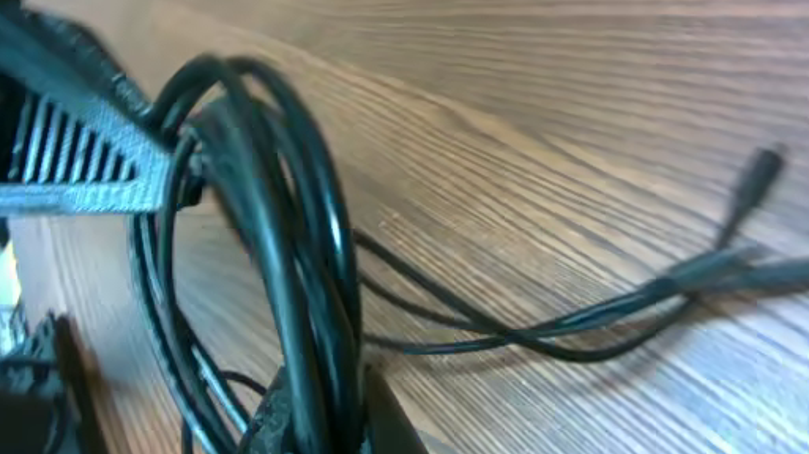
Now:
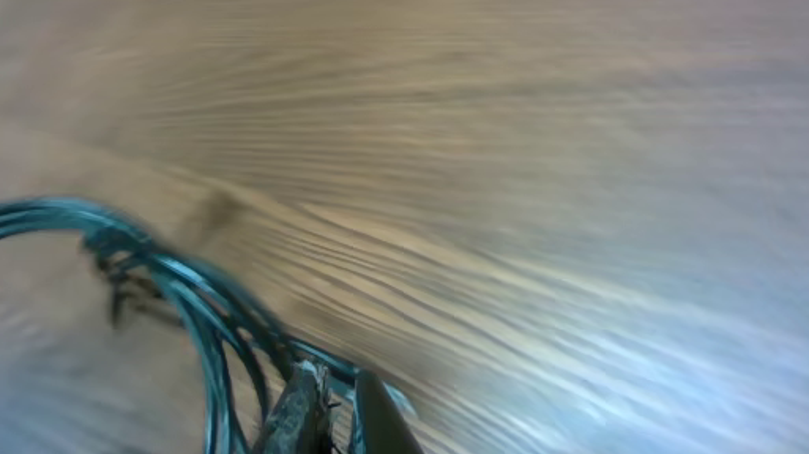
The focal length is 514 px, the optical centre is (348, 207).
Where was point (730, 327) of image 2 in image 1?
out of view
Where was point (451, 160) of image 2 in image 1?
[794, 115]
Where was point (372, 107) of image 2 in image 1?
[668, 36]
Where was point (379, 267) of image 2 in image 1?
[663, 232]
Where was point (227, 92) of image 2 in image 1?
[460, 0]
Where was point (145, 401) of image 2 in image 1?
hidden
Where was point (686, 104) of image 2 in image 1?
out of view
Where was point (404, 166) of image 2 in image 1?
[713, 114]
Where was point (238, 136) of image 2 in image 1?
[473, 52]
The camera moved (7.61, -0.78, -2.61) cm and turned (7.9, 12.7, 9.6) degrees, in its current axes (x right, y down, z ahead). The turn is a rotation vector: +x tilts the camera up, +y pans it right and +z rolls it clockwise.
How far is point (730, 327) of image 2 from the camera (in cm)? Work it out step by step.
Same point in image 1: out of view, so can't triangulate
Depth by eye ≈ 19.3 cm
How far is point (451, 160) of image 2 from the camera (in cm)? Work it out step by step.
Same point in image 1: (794, 115)
Lens distortion: small
Without the rotation = (794, 115) rotated by (-7.9, -12.7, -9.6) degrees = (606, 142)
Shift in x = 606 - 451 = 155 px
Pixels from centre = 606 - 348 = 258 px
Depth = (focal length * move right - pixels from centre * move ahead) / shift = (514 * 7.61 - 258 * (-2.61)) / 155 = (3911.54 - (-673.38)) / 155 = 4584.92 / 155 = 29.6 cm
